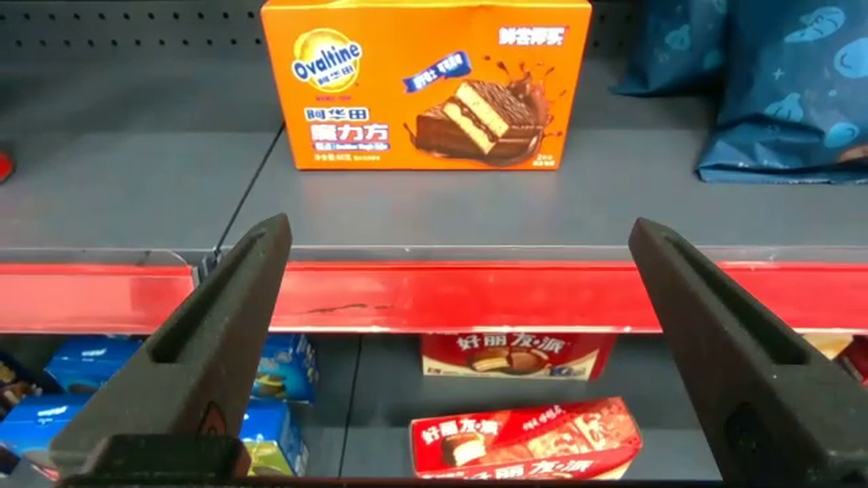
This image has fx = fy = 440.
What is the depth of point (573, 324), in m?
0.254
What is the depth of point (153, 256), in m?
0.243
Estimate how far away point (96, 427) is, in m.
0.062
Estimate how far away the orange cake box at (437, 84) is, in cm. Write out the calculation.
Real size ≈ 18.4 cm
Edges: (277, 84), (575, 84)
Apparent size = 575 − 277 = 298 px
Distance = focal length × real size / apparent size = 440 × 18.4 / 298 = 27.2 cm
